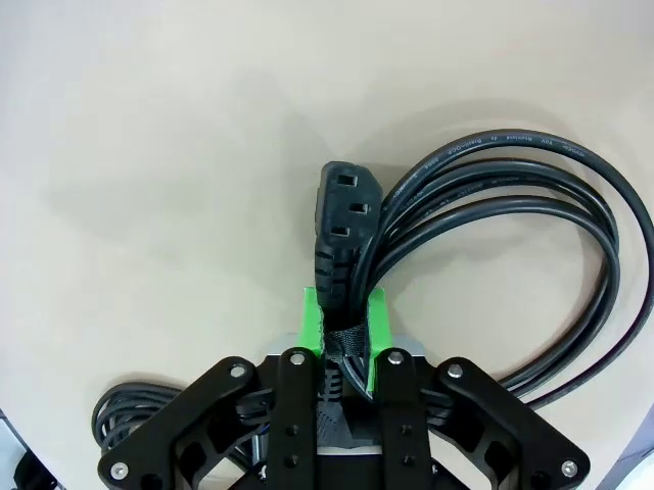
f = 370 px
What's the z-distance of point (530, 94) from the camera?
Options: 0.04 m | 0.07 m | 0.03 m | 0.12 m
0.12 m
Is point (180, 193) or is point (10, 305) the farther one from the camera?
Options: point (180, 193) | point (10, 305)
point (10, 305)
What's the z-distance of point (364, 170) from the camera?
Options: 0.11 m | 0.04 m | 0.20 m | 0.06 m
0.11 m
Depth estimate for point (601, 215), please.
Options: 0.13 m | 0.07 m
0.13 m
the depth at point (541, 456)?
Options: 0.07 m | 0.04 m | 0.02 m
0.07 m
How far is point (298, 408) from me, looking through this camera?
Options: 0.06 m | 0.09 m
0.09 m
